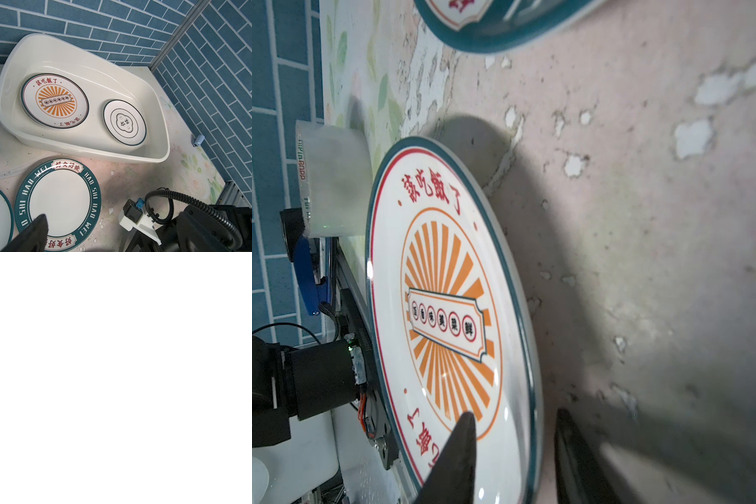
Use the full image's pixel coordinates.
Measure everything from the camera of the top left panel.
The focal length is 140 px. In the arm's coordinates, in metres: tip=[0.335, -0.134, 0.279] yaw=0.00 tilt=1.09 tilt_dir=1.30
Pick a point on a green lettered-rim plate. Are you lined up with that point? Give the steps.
Green lettered-rim plate: at (59, 199)
Going straight down, the gripper lands at: (52, 229)
Gap right in the image ≈ 0.005 m
Gap up in the image ≈ 0.056 m
Image right, in the arm's axes = (cos(yaw), sin(yaw)) = (cos(0.00), sin(0.00)) = (1.000, 0.000)
Image up, in the arm's axes = (-sin(yaw), cos(yaw)) = (0.000, 1.000)
Move = gap right * image right + gap up * image up = 0.005 * (1.000, 0.000) + 0.056 * (0.000, 1.000) = (0.005, 0.056) m
Target = tip + move = (0.335, -0.134) + (0.005, 0.056) = (0.340, -0.078) m
Length of the move = sqrt(0.005^2 + 0.056^2) = 0.056 m
Lined up (within 0.02 m)? 0.056 >= 0.02, so no
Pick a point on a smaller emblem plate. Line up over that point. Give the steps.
Smaller emblem plate: at (124, 122)
Going straight down, the gripper lands at: (52, 229)
Gap right in the image ≈ 0.184 m
Gap up in the image ≈ 0.312 m
Image right, in the arm's axes = (cos(yaw), sin(yaw)) = (cos(0.00), sin(0.00)) = (1.000, 0.000)
Image up, in the arm's axes = (-sin(yaw), cos(yaw)) = (0.000, 1.000)
Move = gap right * image right + gap up * image up = 0.184 * (1.000, 0.000) + 0.312 * (0.000, 1.000) = (0.184, 0.312) m
Target = tip + move = (0.335, -0.134) + (0.184, 0.312) = (0.519, 0.178) m
Length of the move = sqrt(0.184^2 + 0.312^2) = 0.362 m
Lined up before the move (within 0.02 m)? 0.362 >= 0.02, so no
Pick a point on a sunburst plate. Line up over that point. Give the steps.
Sunburst plate: at (55, 101)
Going straight down, the gripper lands at: (52, 229)
Gap right in the image ≈ -0.054 m, after correcting for the viewing angle (in raw pixels, the point is right of the landing spot)
Gap up in the image ≈ 0.294 m
Image right, in the arm's axes = (cos(yaw), sin(yaw)) = (cos(0.00), sin(0.00)) = (1.000, 0.000)
Image up, in the arm's axes = (-sin(yaw), cos(yaw)) = (0.000, 1.000)
Move = gap right * image right + gap up * image up = -0.054 * (1.000, 0.000) + 0.294 * (0.000, 1.000) = (-0.054, 0.294) m
Target = tip + move = (0.335, -0.134) + (-0.054, 0.294) = (0.281, 0.160) m
Length of the move = sqrt((-0.054)^2 + 0.294^2) = 0.299 m
Lined up before the move (within 0.02 m)? 0.299 >= 0.02, so no
